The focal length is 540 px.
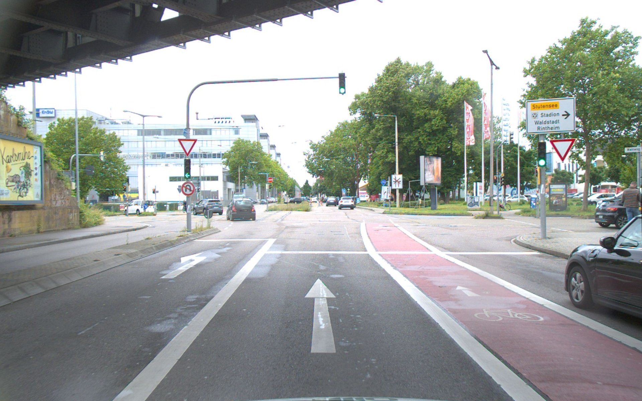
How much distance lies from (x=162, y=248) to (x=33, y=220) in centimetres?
1236

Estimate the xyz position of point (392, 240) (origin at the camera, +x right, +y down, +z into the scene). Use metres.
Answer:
(2.46, 1.51, 20.03)

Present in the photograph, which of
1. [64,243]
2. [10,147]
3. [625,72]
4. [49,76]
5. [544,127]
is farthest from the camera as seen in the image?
[625,72]

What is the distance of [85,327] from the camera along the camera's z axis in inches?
261

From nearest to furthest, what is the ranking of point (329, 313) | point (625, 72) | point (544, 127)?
point (329, 313) < point (544, 127) < point (625, 72)

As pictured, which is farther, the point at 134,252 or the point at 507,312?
the point at 134,252

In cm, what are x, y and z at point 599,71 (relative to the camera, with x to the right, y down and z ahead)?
(1919, -846, 3797)

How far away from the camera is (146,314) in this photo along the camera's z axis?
24.3 ft

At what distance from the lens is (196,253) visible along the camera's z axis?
1585cm

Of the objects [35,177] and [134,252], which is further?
[35,177]

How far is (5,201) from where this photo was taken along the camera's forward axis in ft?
73.7

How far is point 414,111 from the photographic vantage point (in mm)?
79959

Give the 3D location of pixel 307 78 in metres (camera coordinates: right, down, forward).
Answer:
(-0.78, -4.72, 22.57)

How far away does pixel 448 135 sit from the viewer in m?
78.4

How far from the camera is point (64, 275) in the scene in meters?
10.0

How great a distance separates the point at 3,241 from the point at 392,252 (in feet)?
54.2

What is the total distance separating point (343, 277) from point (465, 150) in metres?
69.3

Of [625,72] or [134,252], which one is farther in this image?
[625,72]

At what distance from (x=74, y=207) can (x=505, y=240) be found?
2266 cm

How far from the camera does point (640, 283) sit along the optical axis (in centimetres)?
653

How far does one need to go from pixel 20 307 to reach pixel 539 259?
11.6 m

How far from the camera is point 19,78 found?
16026mm

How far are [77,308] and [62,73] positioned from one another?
9.49 m
